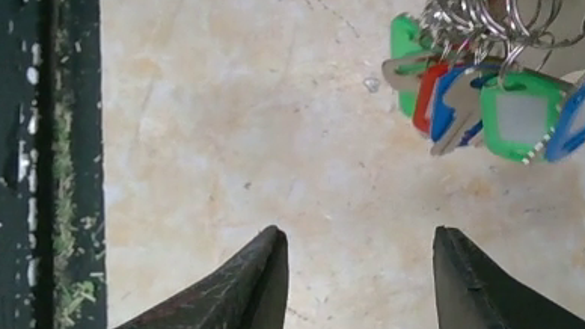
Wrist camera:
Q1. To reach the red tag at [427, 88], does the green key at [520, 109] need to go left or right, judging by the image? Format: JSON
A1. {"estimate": "left"}

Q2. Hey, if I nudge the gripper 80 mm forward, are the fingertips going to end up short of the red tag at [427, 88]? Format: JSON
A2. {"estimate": false}

